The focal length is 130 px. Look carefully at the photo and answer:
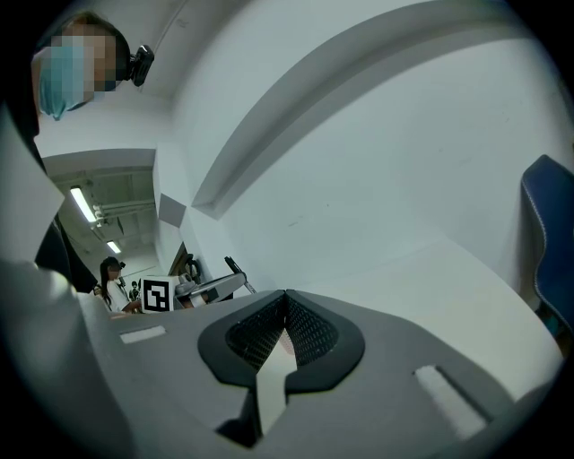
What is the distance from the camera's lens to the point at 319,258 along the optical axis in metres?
0.551

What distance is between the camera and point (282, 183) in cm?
58.6

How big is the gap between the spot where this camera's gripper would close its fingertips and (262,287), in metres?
0.791

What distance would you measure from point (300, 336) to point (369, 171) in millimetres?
481

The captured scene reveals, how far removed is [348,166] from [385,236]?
0.271 metres

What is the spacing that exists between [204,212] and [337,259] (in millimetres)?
920

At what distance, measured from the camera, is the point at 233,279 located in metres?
0.227

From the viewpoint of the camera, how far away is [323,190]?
49.3 cm

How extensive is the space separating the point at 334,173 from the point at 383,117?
0.262 metres

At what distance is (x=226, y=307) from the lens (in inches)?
2.69

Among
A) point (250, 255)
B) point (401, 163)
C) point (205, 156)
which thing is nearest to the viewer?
point (401, 163)

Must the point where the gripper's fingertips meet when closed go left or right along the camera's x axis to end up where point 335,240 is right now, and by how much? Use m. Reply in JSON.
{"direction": "right", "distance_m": 0.189}

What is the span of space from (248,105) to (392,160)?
0.542m

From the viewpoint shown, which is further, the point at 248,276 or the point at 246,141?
the point at 248,276

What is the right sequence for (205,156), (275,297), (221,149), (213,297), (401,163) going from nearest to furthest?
(275,297), (213,297), (401,163), (221,149), (205,156)

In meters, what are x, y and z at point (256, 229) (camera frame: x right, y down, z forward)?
(-0.177, 0.028, 0.728)

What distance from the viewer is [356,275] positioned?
1.550 ft

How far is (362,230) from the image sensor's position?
441mm

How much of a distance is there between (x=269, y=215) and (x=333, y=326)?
2.032 ft

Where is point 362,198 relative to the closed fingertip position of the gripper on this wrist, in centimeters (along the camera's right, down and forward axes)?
(26.0, -14.2, 31.6)

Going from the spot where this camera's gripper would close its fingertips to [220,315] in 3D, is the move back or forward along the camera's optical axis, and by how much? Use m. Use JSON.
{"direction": "back", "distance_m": 0.047}

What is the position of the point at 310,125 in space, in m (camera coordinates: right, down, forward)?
(0.089, -0.395, 0.461)

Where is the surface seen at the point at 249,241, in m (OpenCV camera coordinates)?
(-0.227, 0.099, 0.778)

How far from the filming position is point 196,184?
71.1 centimetres

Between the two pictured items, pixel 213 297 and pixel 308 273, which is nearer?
pixel 213 297

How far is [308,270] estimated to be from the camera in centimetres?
59.3
